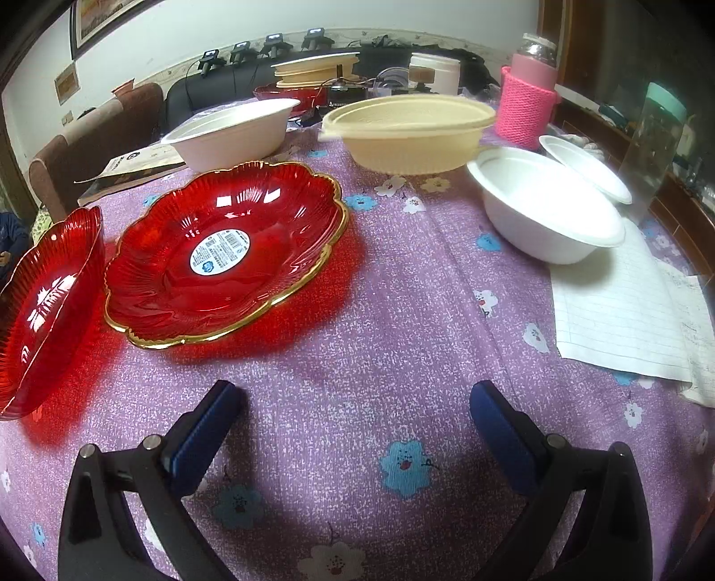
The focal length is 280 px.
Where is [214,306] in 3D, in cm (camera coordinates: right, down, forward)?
(-7.4, 0.2, 13.3)

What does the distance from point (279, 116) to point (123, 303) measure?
192mm

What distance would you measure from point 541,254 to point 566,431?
104 millimetres

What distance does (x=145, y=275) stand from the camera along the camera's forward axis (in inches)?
5.45

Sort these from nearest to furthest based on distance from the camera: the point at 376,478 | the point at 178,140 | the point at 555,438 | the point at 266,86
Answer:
the point at 555,438, the point at 376,478, the point at 178,140, the point at 266,86

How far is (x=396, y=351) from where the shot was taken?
0.12 metres

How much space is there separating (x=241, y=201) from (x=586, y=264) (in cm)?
25.6

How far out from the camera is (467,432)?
0.10 metres

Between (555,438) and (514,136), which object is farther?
(514,136)

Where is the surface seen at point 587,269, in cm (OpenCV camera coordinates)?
(16.6, -2.3, 14.3)

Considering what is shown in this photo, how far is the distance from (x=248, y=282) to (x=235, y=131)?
0.14m

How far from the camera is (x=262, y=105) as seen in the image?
0.25 metres

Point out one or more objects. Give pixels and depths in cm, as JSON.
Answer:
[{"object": "cream bowl", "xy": [409, 139], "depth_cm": 15.0}, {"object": "white bowl", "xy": [233, 134], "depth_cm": 18.0}]

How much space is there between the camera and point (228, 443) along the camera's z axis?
9.4 centimetres

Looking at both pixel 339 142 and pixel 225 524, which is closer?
pixel 225 524

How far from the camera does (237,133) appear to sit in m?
0.18

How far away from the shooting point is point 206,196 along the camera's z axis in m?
0.17

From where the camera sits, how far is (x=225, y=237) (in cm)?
16.7
